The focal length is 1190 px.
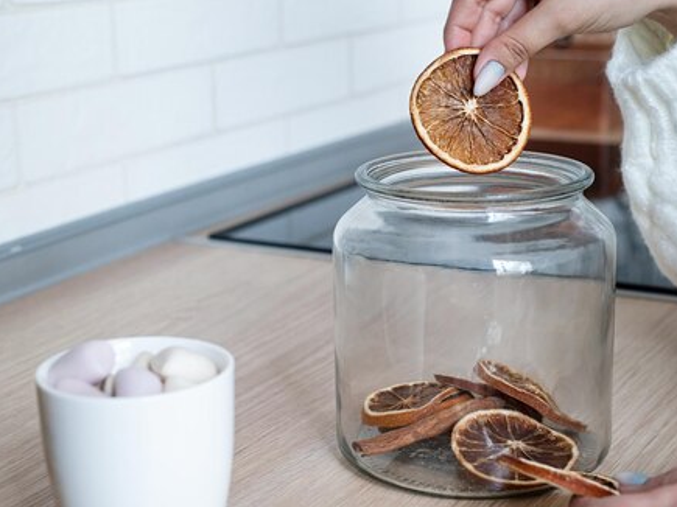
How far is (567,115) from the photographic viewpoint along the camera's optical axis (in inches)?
86.1

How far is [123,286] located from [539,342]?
527 mm

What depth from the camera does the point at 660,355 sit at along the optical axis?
98 centimetres

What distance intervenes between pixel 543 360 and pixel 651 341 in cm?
24

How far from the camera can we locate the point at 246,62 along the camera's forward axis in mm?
1540

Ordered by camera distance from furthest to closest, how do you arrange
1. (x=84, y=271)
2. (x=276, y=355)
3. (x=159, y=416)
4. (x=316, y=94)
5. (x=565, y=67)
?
1. (x=565, y=67)
2. (x=316, y=94)
3. (x=84, y=271)
4. (x=276, y=355)
5. (x=159, y=416)

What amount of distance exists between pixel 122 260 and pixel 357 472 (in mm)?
606

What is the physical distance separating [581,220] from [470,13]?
246 millimetres

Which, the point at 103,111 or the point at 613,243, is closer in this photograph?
the point at 613,243

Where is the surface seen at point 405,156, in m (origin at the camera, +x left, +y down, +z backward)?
(-0.05, -0.07, -0.82)

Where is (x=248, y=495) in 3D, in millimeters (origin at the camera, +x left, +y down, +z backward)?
(56, 150, -739)

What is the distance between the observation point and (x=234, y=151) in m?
1.54

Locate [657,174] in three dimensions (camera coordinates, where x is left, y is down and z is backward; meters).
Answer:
(-0.26, -0.06, -0.95)

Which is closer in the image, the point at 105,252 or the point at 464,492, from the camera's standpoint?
the point at 464,492

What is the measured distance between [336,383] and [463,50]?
0.80ft

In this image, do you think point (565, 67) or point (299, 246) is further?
point (565, 67)

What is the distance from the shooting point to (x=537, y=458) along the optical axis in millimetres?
720

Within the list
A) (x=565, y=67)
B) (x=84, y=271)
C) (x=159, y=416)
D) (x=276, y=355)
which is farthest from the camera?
(x=565, y=67)

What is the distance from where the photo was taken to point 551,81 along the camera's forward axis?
285 centimetres

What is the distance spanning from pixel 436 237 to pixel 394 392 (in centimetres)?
11

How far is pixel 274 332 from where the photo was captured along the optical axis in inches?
41.4

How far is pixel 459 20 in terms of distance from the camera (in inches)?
37.3

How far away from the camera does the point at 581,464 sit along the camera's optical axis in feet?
2.47
